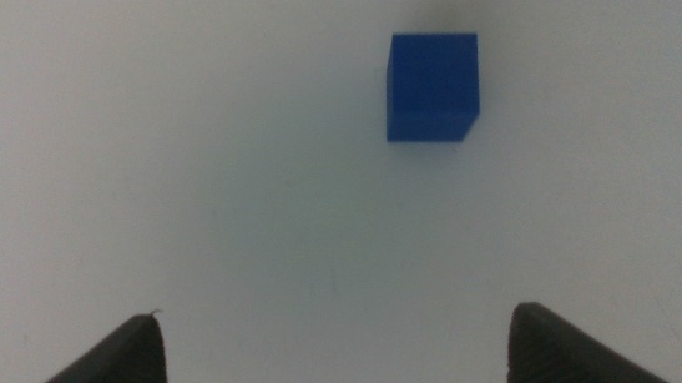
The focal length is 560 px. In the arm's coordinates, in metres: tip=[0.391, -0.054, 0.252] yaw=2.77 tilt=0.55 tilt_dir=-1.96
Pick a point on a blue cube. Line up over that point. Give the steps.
Blue cube: pixel (434, 84)
Going straight down, the gripper lands at: (327, 325)
Error right in the picture: about 0.065 m
Error up in the picture: about 0.135 m
Picture right, in the arm's axes = (cos(yaw), sin(yaw)) = (cos(2.77), sin(2.77)) = (-0.932, 0.363)
Picture up, in the arm's axes = (-sin(yaw), cos(yaw)) = (-0.363, -0.932)
Move = error right * picture right + error up * picture up = 0.065 * (-0.932, 0.363) + 0.135 * (-0.363, -0.932) = (-0.110, -0.102) m
New position = tip + move = (0.391, -0.054) + (-0.110, -0.102) = (0.281, -0.156) m
Distance to move = sqrt((-0.110)^2 + (-0.102)^2) = 0.150 m
Lined up already (within 0.02 m)? 0.150 >= 0.02, so no
